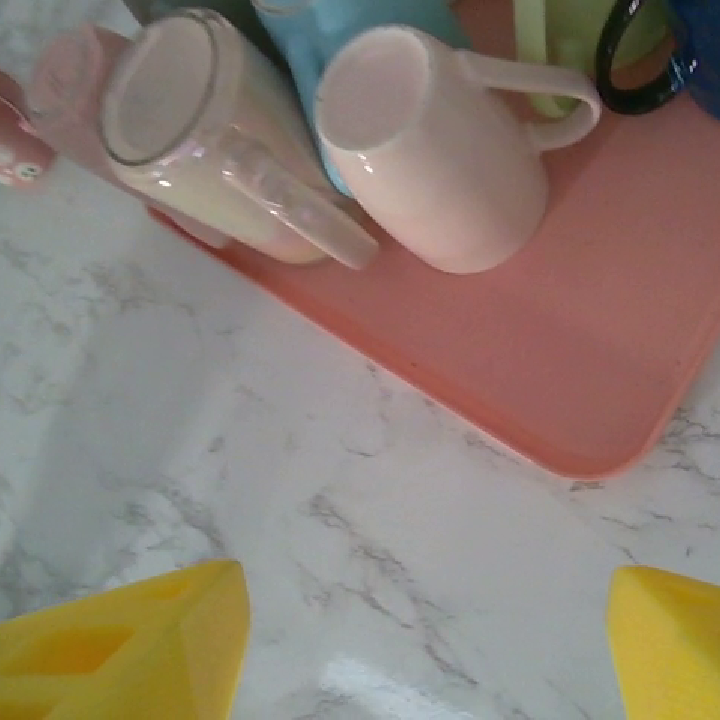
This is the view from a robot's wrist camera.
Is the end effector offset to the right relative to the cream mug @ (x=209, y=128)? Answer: Yes.
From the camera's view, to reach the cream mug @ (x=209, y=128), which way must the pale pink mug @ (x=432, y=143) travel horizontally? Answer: Left.
